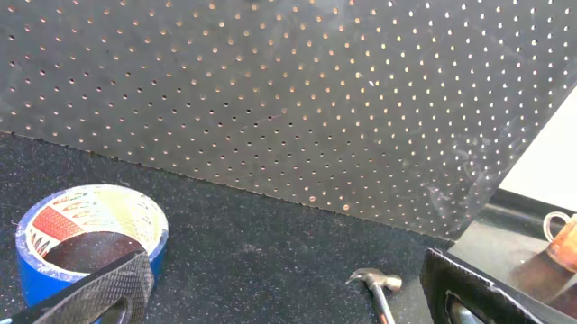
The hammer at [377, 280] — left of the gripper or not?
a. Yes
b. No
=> b
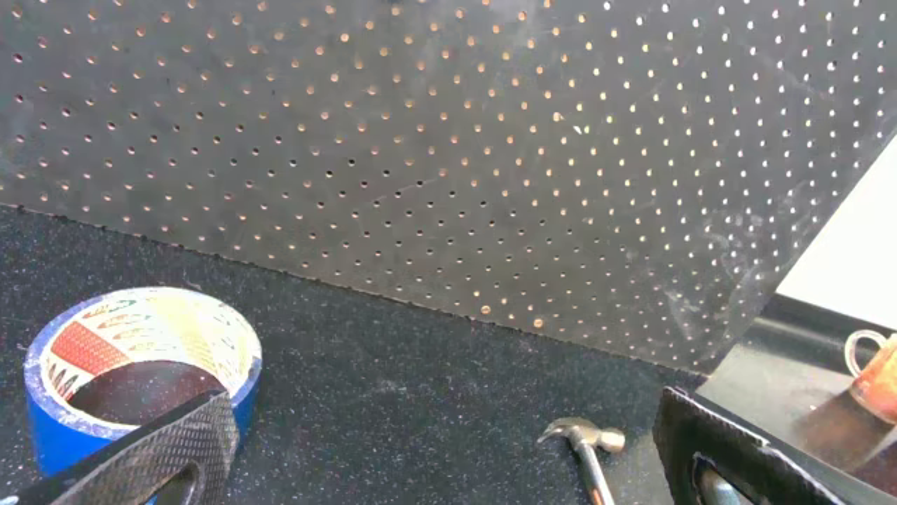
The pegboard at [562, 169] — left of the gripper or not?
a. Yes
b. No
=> b
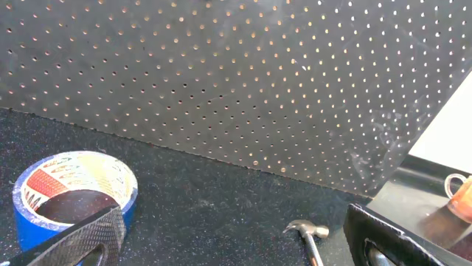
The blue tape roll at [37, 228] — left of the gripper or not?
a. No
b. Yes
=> b
